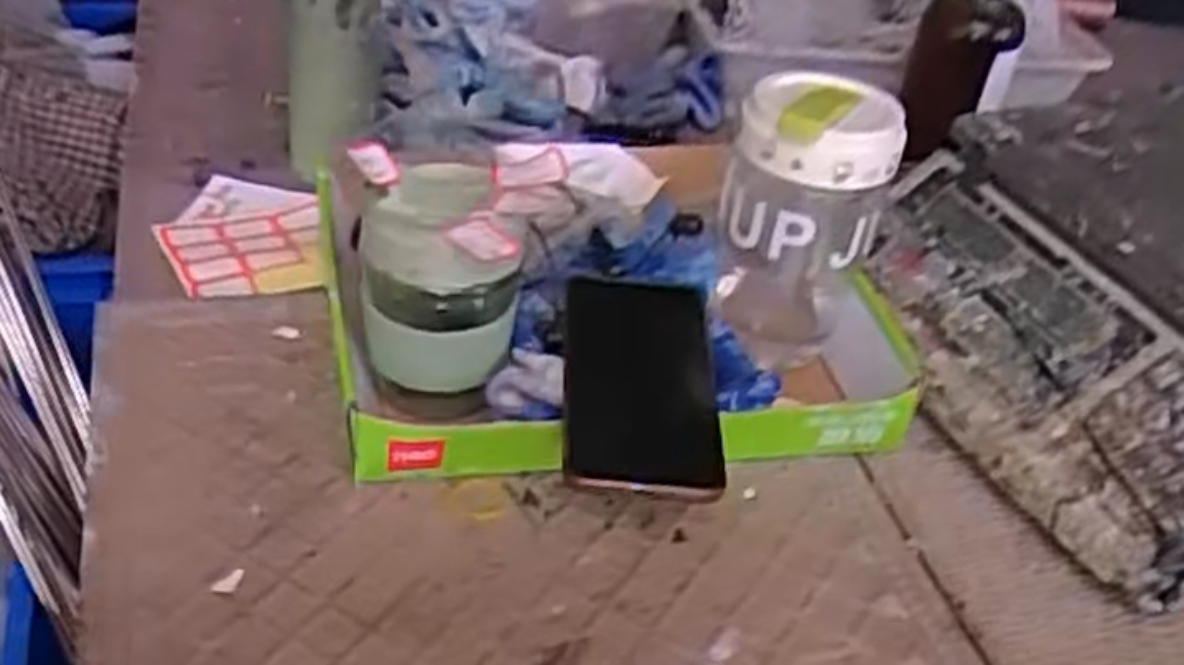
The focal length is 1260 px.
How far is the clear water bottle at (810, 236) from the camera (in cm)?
68.6
